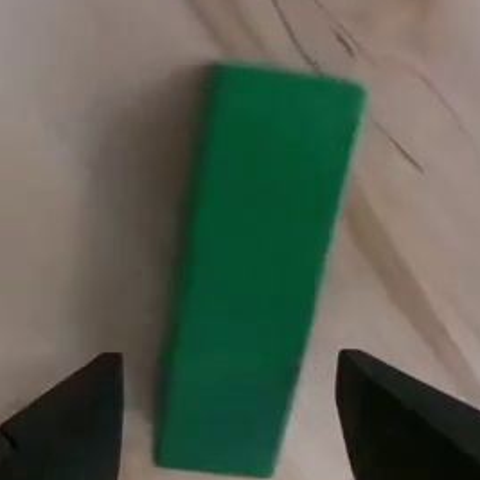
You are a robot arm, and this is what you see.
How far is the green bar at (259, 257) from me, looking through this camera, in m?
0.105 m
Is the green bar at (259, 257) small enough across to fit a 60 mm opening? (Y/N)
Y
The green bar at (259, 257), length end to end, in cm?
7.9 cm
